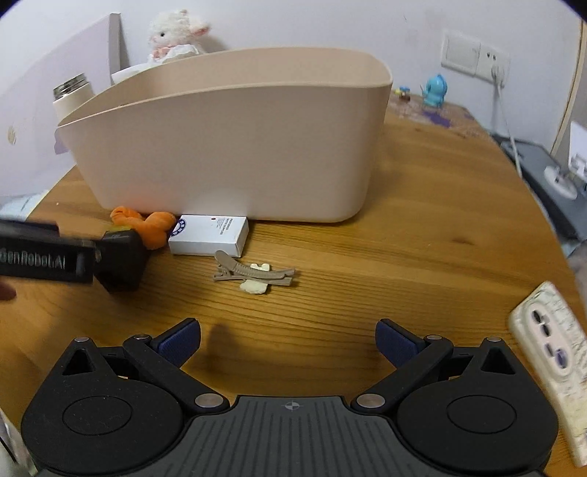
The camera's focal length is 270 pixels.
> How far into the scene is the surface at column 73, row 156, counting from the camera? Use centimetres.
Looks like 17 centimetres.
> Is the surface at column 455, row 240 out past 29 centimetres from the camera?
no
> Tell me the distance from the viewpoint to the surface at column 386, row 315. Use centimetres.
It's roughly 17 centimetres from the lens.
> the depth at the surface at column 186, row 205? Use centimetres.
Somewhere near 20 centimetres.
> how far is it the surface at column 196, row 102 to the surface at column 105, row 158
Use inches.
Somewhere around 4 inches.
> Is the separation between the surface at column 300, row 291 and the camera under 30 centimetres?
yes
